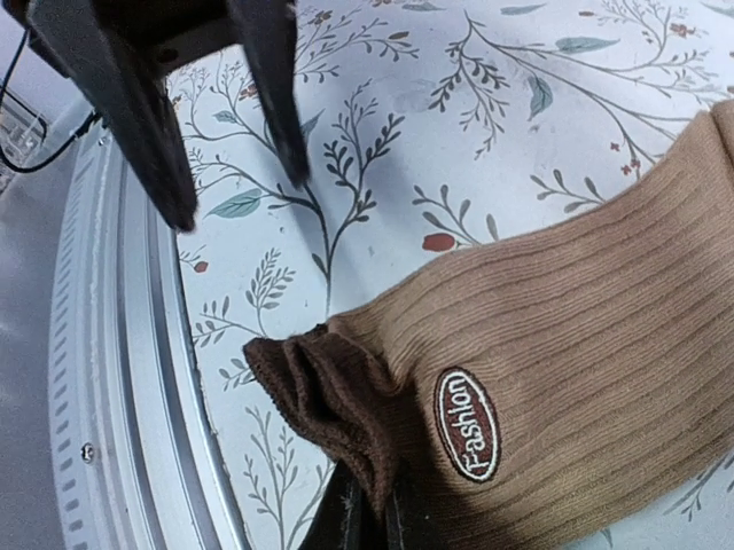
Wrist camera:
<question>Which one is more distant from the lens: the point at column 286, row 361 or the point at column 262, row 20?</question>
<answer>The point at column 286, row 361.</answer>
<question>Kindly provide the distance between the bunched cuff at column 327, row 395 and the point at column 405, row 181. Use millimetres.</question>
<answer>Roughly 82 millimetres.</answer>
<question>Depth check: which is nearer the camera, the point at column 176, row 476 or the point at column 187, row 217?</question>
<answer>The point at column 187, row 217.</answer>
<question>How far is the bunched cuff at column 327, row 395 from where the picture was taken, in millimetres?</question>
<answer>Roughly 92 millimetres.</answer>
<question>depth of the point at column 405, row 181
Use millimetres.</question>
<answer>Roughly 139 millimetres.</answer>
<question>Please tell me the depth of the point at column 498, row 36 as seen from the camera. Use millimetres.</question>
<answer>Roughly 157 millimetres.</answer>
